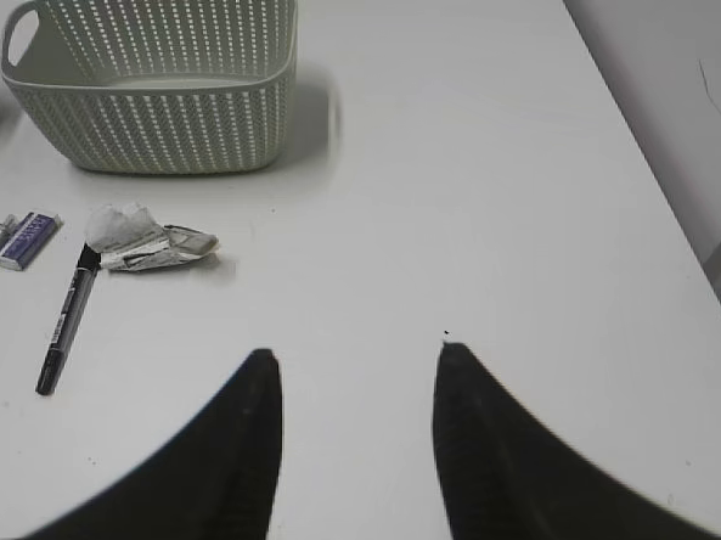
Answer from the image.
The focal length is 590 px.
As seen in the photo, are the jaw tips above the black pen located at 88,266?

No.

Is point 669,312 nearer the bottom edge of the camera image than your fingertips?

No.

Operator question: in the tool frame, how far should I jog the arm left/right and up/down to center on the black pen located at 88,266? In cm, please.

18.0 centimeters left, then 9.3 centimeters down.

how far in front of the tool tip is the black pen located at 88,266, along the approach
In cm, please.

About 27.5 centimeters.

